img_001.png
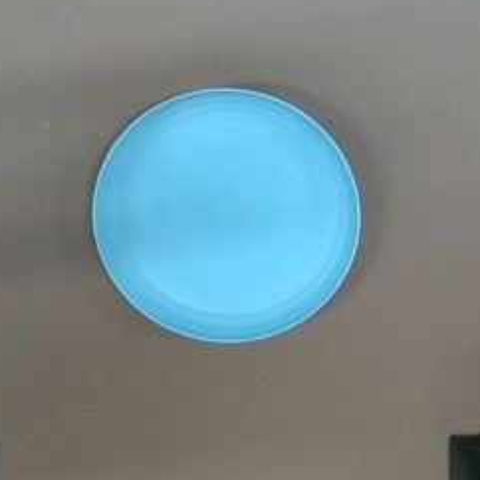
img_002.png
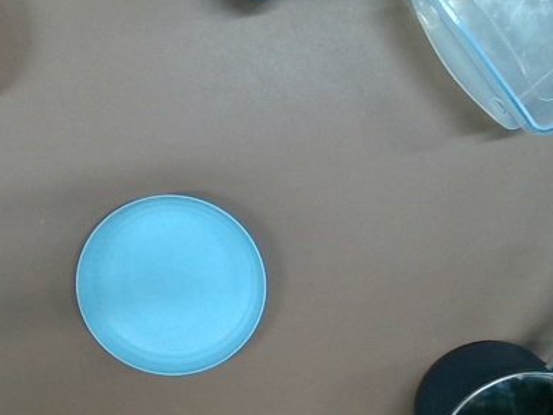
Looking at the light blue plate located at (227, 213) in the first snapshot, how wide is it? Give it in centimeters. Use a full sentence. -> The light blue plate located at (227, 213) in the first snapshot is approximately 20.4 centimetres in width.
